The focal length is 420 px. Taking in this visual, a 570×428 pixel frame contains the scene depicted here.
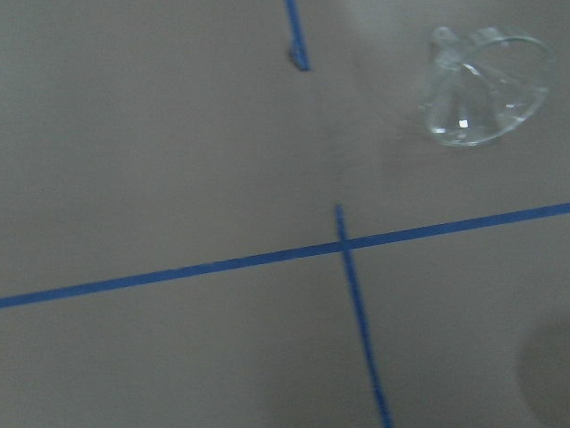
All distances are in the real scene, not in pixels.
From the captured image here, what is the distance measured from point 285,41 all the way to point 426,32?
0.459 feet

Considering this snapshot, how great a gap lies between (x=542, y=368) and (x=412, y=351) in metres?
0.122

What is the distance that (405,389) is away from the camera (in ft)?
1.283

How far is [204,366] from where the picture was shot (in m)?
0.395

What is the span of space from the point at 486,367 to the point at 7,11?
22.99 inches

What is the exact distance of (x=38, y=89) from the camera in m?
0.419

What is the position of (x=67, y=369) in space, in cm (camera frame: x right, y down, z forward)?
(-20.7, 14.8, 40.3)

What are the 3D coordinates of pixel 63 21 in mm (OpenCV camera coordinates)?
(-222, -193, 424)

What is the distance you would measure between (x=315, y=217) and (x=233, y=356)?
5.97 inches

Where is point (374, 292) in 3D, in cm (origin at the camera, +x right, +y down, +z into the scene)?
(8.5, 7.4, 39.9)

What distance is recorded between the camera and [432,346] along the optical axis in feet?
1.293

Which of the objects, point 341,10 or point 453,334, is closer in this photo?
point 453,334

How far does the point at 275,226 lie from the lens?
1.326 feet

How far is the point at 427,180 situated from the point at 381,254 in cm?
8.4

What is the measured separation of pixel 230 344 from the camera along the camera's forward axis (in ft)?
1.300

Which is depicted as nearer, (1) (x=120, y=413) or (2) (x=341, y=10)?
(1) (x=120, y=413)

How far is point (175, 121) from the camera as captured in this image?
1.358ft

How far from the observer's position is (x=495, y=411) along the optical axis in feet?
1.275

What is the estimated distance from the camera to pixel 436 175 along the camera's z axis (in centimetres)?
40.7

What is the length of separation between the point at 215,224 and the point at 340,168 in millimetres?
131
